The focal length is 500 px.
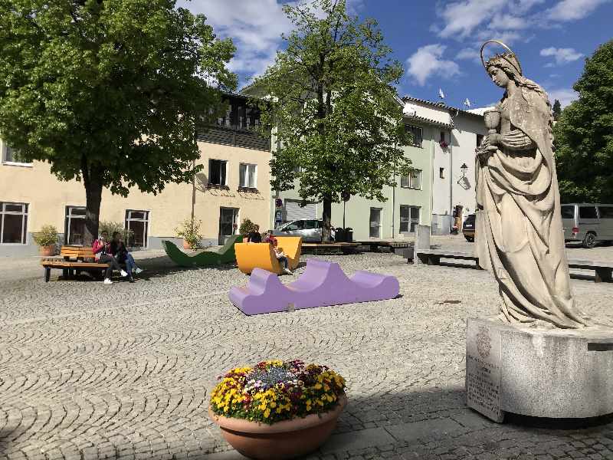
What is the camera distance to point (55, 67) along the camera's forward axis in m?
11.8

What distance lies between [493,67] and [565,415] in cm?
299

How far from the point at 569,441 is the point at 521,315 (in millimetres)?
984

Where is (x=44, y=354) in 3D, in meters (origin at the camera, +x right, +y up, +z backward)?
(-3.36, -1.59, -6.44)

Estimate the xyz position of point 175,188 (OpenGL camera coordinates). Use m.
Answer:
(-7.12, 2.26, -27.28)

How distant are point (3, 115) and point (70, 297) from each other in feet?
16.1

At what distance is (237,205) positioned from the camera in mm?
29750

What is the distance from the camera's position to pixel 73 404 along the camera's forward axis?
4734 mm

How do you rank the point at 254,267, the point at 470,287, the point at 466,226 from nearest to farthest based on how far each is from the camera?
1. the point at 470,287
2. the point at 254,267
3. the point at 466,226

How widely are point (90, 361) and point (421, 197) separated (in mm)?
33774

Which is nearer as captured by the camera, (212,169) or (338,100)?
(338,100)

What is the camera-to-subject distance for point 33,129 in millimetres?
12367

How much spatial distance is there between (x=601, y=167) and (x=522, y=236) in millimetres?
29785

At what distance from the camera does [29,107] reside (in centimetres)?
1189

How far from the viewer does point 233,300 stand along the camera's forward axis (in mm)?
9664

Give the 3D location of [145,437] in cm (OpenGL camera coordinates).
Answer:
(-129, -166, -404)

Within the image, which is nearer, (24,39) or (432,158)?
(24,39)

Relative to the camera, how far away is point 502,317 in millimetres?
4336

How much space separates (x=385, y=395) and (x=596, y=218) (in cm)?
2219

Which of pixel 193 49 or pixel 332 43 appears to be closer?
pixel 193 49

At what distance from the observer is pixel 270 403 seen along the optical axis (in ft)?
11.5

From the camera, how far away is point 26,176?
23125 mm

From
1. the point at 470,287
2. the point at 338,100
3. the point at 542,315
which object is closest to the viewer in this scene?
the point at 542,315
